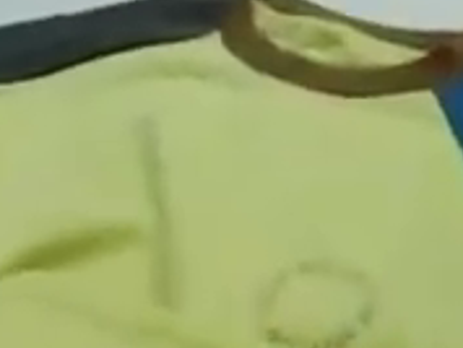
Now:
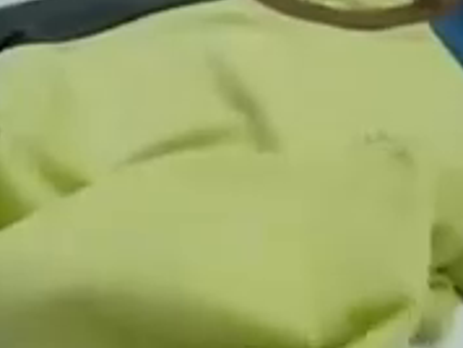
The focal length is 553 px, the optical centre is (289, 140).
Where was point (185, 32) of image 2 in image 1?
[135, 82]
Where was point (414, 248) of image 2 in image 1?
out of view
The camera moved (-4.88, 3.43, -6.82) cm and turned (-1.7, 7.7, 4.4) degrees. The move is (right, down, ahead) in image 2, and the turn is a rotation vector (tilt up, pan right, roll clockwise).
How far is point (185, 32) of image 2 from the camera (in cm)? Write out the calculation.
In image 1: (135, 82)
Lens distortion: too large to triangulate
Depth ≈ 30.9 cm
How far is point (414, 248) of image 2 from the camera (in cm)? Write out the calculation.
In image 1: out of view, so can't triangulate
Depth ≈ 15.0 cm
